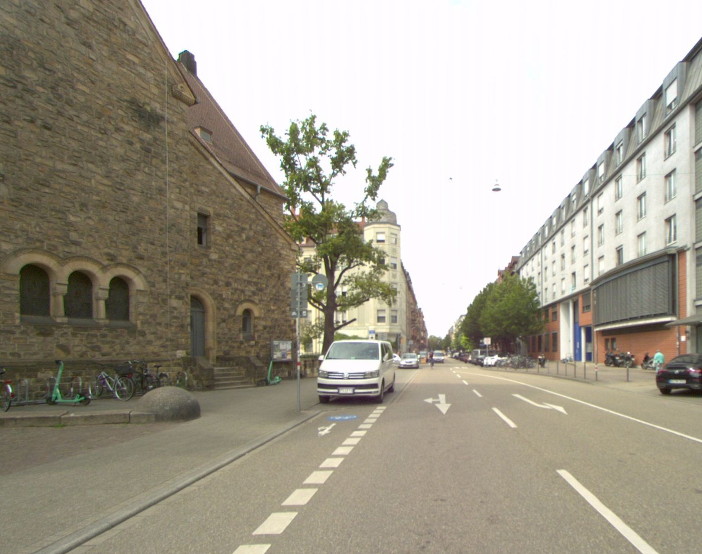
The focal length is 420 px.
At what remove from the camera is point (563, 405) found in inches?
441

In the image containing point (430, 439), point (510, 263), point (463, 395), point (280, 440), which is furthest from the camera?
point (510, 263)

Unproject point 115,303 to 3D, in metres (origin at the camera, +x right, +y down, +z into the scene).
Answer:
(-7.24, 1.03, 15.14)

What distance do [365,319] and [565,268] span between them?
86.0 feet

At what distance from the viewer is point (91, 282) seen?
14541 mm

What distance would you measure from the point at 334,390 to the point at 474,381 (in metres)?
12.5

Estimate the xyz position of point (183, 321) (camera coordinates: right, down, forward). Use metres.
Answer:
(-5.74, 1.72, 16.31)

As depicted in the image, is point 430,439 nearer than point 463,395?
Yes

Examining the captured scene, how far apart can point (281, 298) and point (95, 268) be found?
8459 millimetres

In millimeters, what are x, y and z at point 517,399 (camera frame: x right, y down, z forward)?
(5643, 4063, 12847)

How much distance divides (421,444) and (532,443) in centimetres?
198

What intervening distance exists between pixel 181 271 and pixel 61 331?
4162mm

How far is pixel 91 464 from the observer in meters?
6.66

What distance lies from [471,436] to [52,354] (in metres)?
11.9

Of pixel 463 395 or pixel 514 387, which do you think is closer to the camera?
pixel 463 395

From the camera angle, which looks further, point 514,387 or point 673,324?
point 673,324

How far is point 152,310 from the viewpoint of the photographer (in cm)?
1554

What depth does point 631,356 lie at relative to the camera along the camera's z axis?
25.9 meters

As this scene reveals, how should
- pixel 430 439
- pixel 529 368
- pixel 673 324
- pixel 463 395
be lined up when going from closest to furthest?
1. pixel 430 439
2. pixel 463 395
3. pixel 673 324
4. pixel 529 368

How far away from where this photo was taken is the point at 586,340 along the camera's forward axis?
37.6 m

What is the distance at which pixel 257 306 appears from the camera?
20.5 metres

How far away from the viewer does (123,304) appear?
1542 cm

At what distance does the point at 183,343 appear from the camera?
16.2 m
